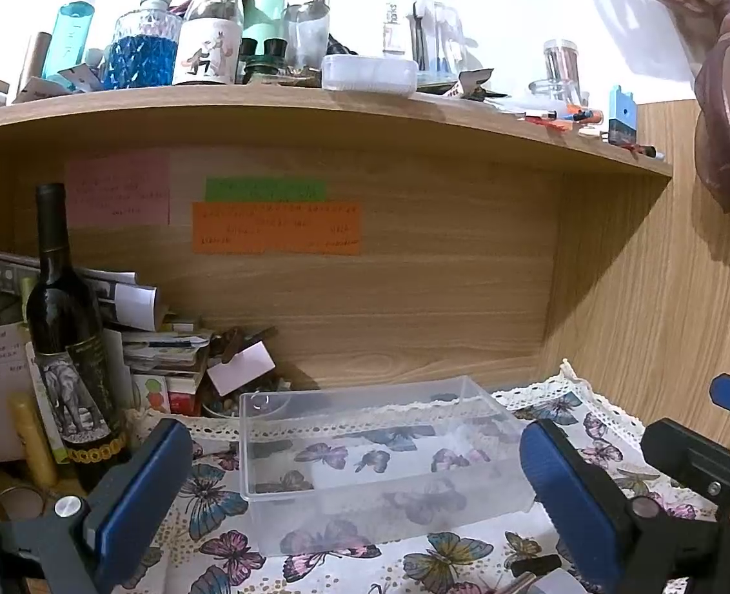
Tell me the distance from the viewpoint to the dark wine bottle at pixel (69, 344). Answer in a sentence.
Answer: The dark wine bottle at pixel (69, 344) appears at a camera distance of 249 mm.
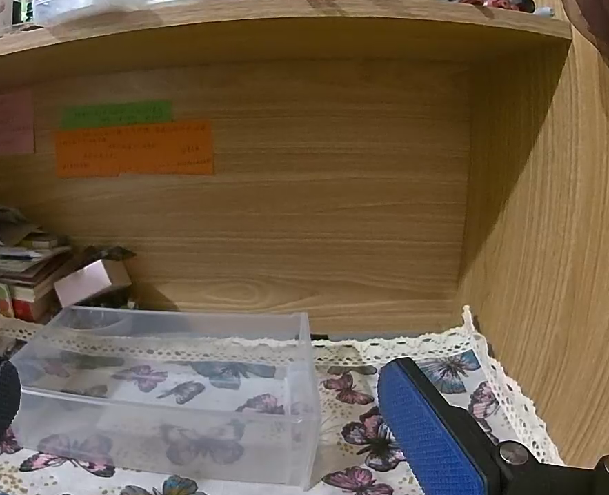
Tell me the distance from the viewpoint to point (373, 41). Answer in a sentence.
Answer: Point (373, 41) appears at a camera distance of 337 mm.
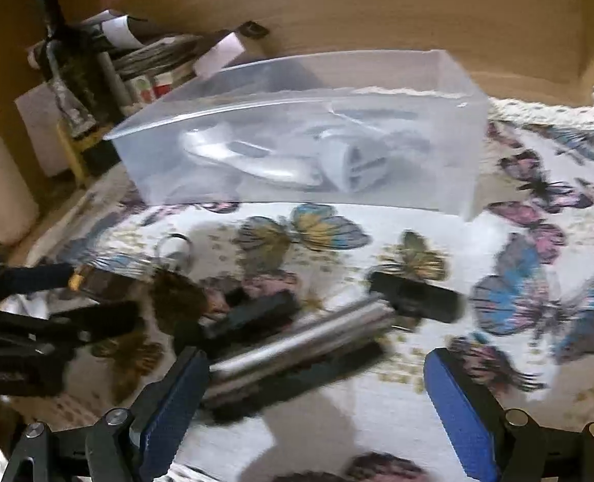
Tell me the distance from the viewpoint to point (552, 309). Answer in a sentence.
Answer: Point (552, 309) appears at a camera distance of 113 mm.
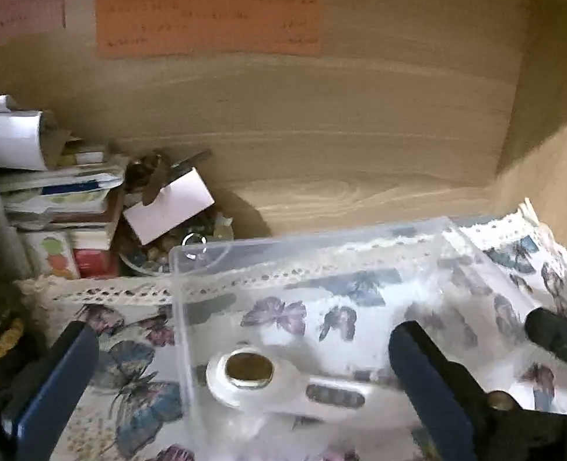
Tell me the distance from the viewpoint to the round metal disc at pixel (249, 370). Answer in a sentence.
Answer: The round metal disc at pixel (249, 370) appears at a camera distance of 213 mm.
